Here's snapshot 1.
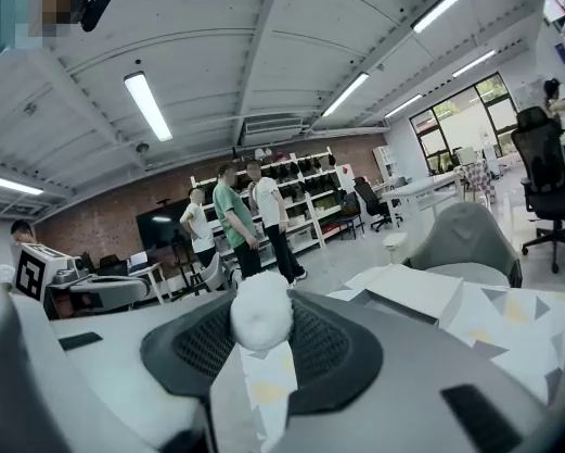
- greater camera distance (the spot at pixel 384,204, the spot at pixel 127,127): the spot at pixel 384,204
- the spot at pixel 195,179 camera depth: 9.9 ft
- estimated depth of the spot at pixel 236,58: 4.4 ft
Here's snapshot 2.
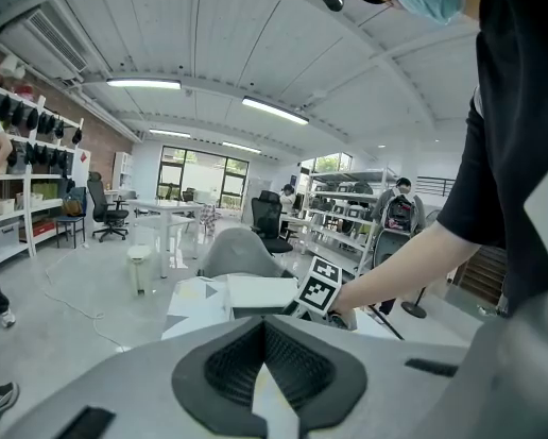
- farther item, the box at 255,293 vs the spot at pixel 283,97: the spot at pixel 283,97
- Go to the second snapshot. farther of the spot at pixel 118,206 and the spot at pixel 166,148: the spot at pixel 166,148
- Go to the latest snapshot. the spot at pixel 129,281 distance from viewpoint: 4.0 ft
